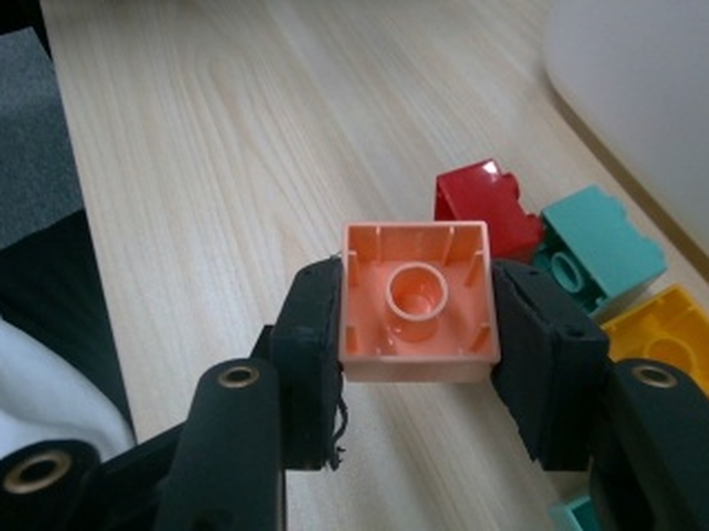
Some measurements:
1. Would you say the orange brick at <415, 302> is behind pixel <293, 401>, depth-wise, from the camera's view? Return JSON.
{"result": true}
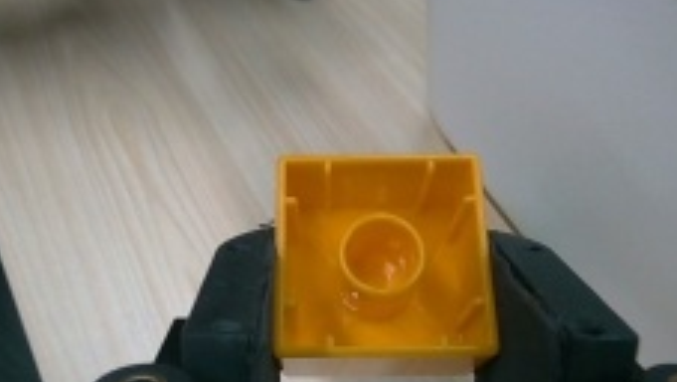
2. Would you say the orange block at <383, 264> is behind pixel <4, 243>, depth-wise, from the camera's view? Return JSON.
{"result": false}
